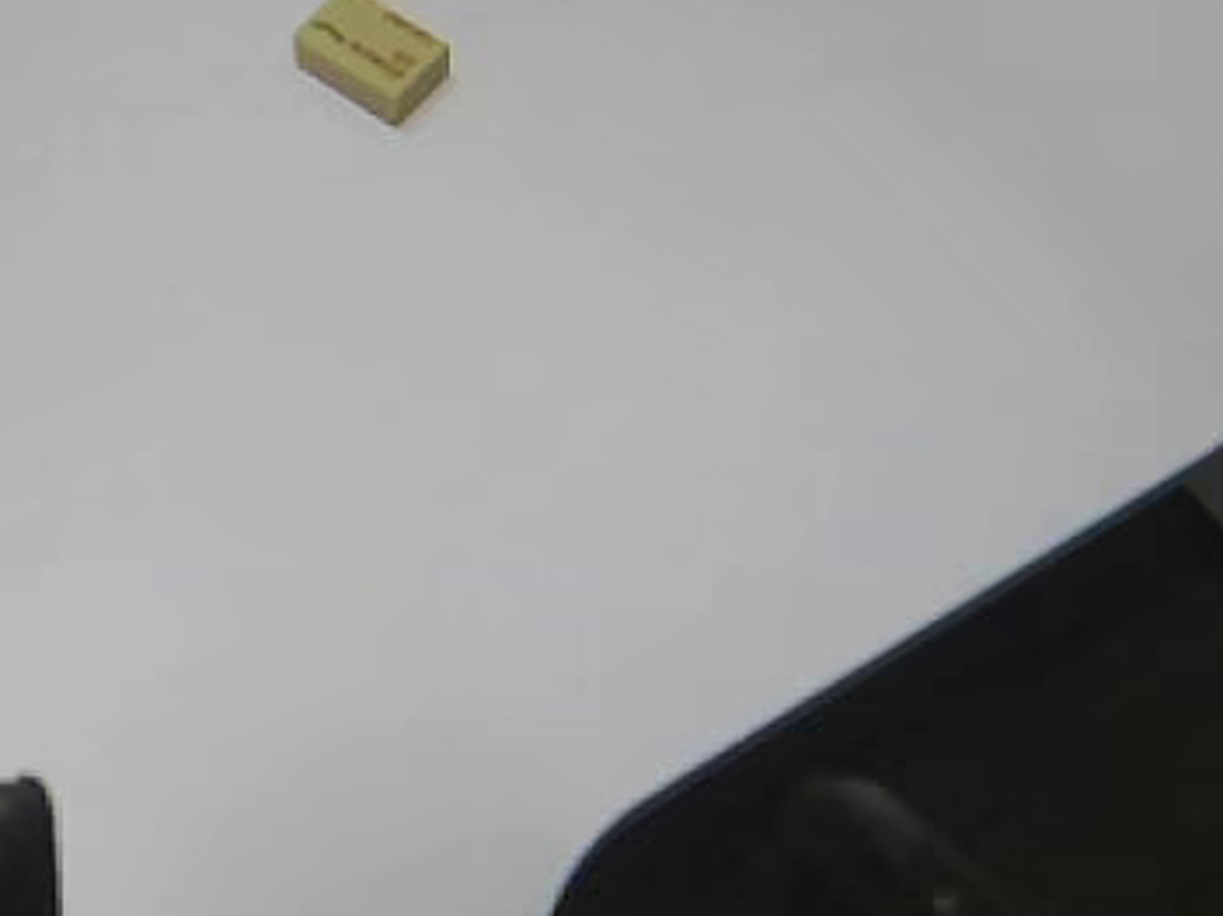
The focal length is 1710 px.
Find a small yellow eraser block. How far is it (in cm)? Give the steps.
Position in the image: (364, 47)
Opposite edges: (315, 18), (430, 91)
Span in pixels = sqrt((430 - 315)^2 + (91 - 18)^2) = 136 px
True span: about 3.3 cm
Depth = focal length * true span / span in pixels = 1710 * 3.3 / 136 = 41.5 cm
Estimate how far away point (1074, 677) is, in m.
1.077
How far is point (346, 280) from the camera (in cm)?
38.4
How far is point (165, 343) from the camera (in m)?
0.377
